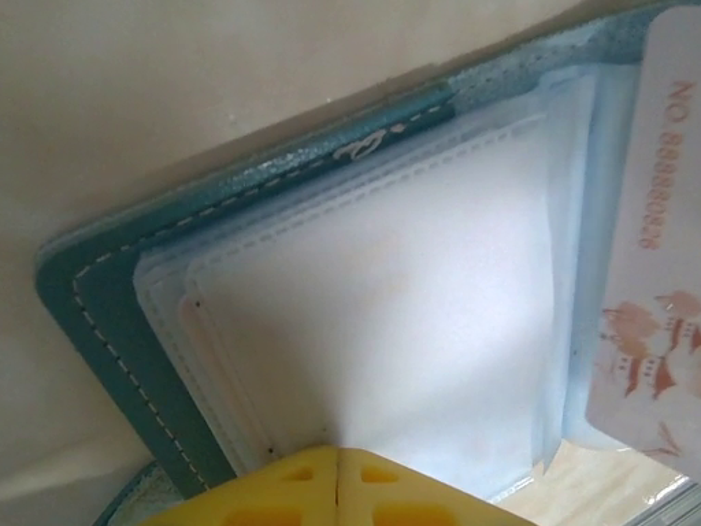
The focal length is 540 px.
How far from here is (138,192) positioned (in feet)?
0.207

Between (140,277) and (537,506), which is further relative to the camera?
(537,506)

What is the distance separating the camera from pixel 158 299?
6.7 centimetres

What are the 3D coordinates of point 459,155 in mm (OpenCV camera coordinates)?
(16, -15, 79)

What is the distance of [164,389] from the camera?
74mm

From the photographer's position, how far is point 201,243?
0.218ft

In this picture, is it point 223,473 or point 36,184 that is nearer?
point 36,184

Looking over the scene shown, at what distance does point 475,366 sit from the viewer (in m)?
0.102

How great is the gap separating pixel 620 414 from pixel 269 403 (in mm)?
70

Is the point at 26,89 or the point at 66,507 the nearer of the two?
the point at 26,89

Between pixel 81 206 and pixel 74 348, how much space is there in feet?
0.066

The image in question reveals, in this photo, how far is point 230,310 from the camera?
0.235ft

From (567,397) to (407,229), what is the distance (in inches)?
2.84

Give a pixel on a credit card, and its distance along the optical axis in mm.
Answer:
[698,219], 80 mm

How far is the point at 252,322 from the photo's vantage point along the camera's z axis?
0.074 metres

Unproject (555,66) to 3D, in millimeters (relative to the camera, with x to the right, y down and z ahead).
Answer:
(30, -29, 81)

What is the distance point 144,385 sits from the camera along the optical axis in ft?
0.241

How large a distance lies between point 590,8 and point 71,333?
87 millimetres
